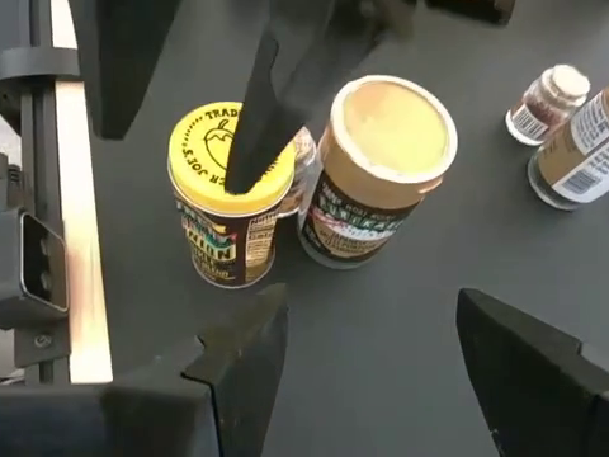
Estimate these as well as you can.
Edge to edge, the peach-topped jar spans 5.2 cm.
The distance from the camera to the peach-topped jar is 16.9 cm.
